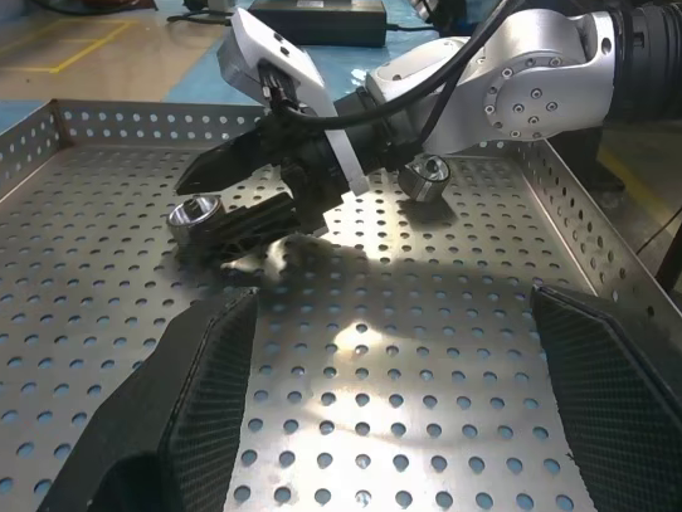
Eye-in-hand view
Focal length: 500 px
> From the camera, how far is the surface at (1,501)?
Around 17.3 centimetres
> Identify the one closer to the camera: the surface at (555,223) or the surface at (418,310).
The surface at (418,310)
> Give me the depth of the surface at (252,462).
Around 18.9 centimetres
